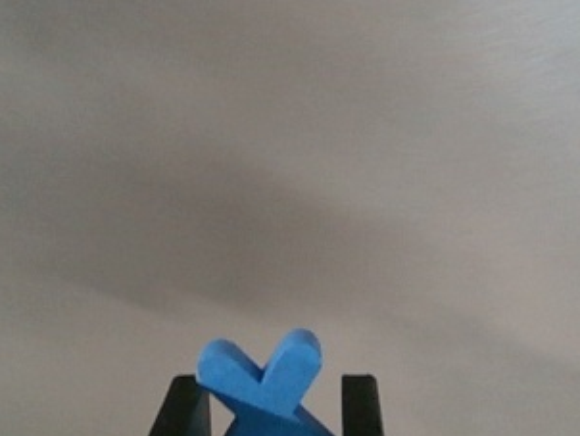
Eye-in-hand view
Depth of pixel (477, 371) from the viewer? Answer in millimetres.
229mm.
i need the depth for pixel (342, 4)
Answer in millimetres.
199mm.
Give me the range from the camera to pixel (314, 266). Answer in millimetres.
224mm.
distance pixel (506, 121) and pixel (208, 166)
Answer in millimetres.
86mm.
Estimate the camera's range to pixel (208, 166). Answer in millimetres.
218mm.
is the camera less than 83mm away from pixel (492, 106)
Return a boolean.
False
